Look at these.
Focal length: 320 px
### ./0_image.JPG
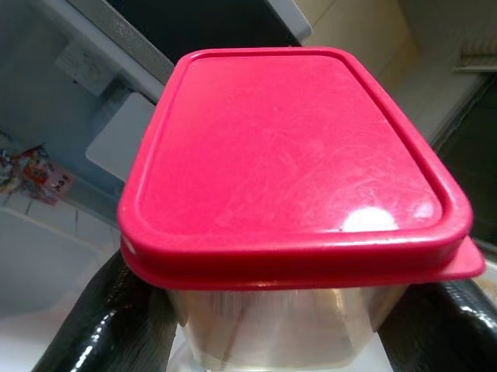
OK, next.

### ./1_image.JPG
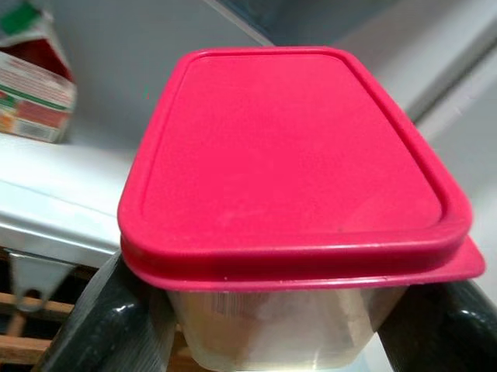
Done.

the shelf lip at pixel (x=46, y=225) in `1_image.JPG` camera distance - 0.217 m
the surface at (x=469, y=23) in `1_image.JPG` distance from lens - 0.204 m
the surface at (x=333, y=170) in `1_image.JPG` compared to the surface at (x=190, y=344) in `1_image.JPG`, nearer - the surface at (x=333, y=170) in `1_image.JPG`
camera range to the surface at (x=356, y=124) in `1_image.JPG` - 0.073 m
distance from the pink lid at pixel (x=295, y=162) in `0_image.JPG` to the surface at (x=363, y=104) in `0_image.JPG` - 0.026 m
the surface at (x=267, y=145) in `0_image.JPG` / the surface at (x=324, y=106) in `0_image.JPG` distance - 0.019 m
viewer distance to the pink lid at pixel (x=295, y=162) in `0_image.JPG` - 0.061 m
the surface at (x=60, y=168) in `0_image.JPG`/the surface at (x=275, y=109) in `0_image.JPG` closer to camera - the surface at (x=275, y=109) in `0_image.JPG`
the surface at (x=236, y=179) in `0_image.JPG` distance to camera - 0.059 m
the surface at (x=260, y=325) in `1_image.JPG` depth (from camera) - 0.072 m
